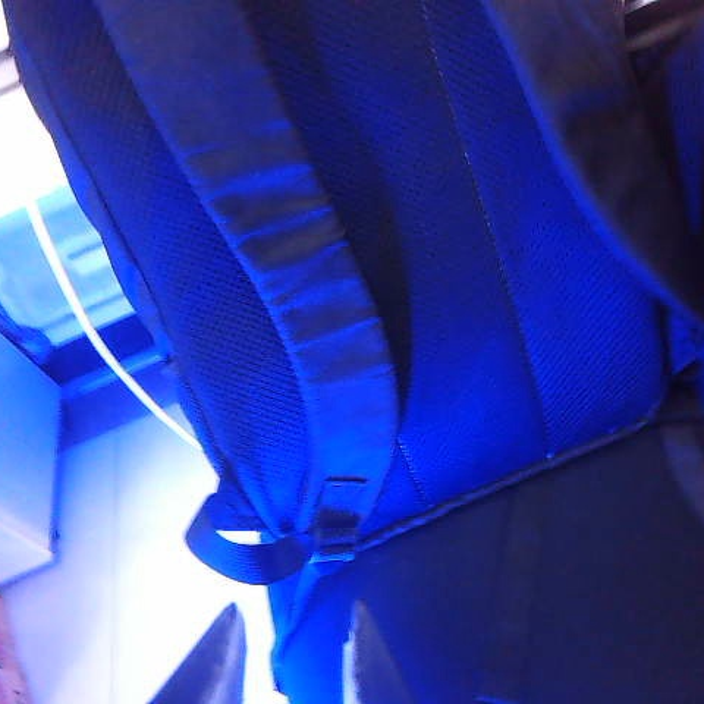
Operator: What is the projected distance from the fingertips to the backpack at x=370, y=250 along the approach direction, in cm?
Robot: 28.8
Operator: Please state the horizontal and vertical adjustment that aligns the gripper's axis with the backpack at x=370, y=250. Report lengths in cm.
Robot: right by 0.7 and down by 6.7
